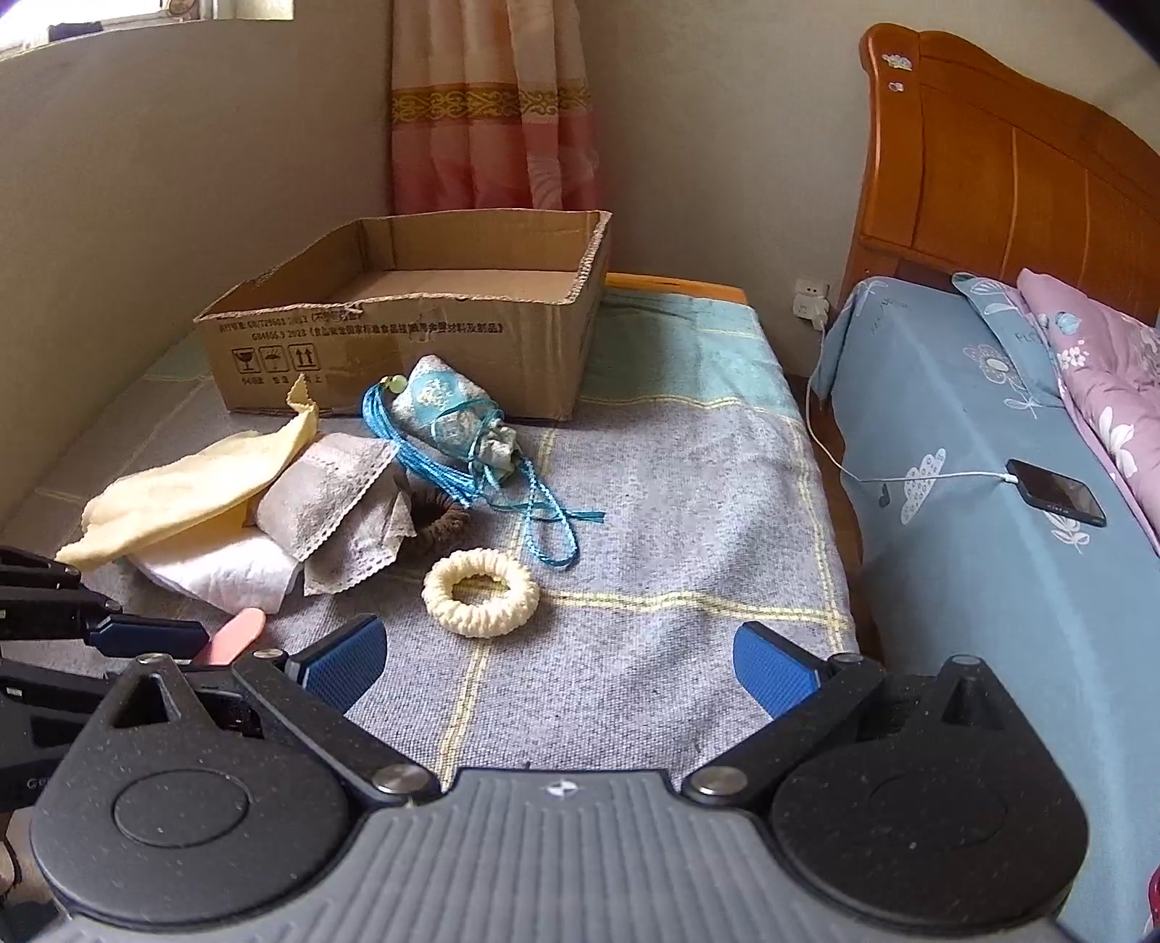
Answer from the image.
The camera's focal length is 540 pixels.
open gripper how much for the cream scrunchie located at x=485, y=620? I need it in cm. 4.7 centimetres or so.
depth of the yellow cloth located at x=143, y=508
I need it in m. It's roughly 0.203 metres from the lens.
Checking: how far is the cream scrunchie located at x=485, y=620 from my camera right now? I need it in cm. The cream scrunchie located at x=485, y=620 sits about 20.0 centimetres away.
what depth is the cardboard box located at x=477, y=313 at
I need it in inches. About 10.4 inches from the camera.
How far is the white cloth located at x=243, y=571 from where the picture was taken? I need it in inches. I'd say 8.2 inches.
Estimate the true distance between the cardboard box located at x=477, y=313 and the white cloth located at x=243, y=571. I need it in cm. 17.0 centimetres or so.
